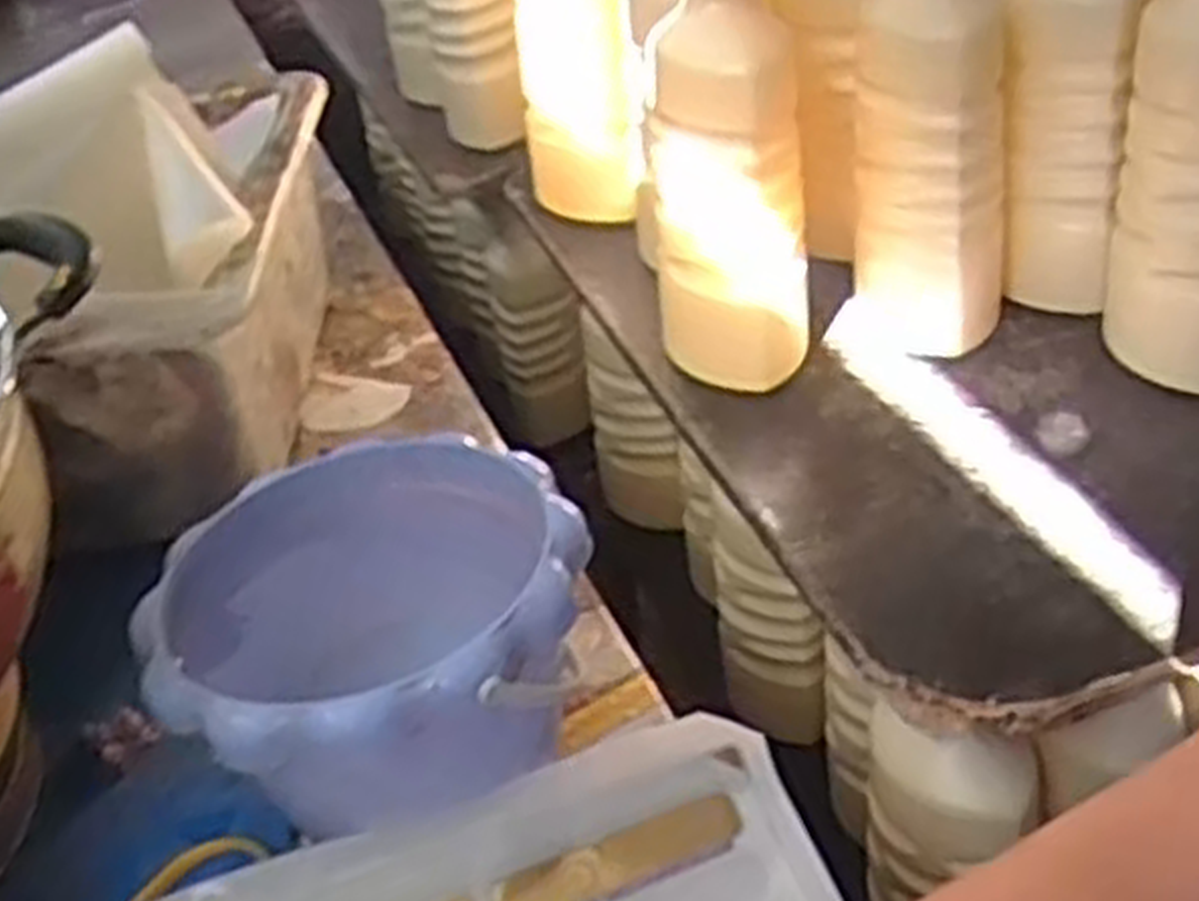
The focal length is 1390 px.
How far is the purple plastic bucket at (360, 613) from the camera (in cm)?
52.8
